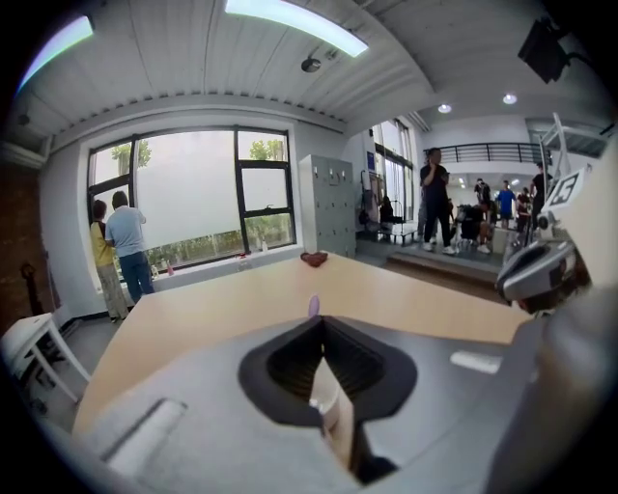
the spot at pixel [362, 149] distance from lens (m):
3.00
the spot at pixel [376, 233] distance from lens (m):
3.15
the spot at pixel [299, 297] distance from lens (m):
0.44
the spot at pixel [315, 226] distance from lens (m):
2.16
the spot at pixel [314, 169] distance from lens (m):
1.98
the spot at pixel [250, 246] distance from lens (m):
2.36
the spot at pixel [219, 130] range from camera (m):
1.70
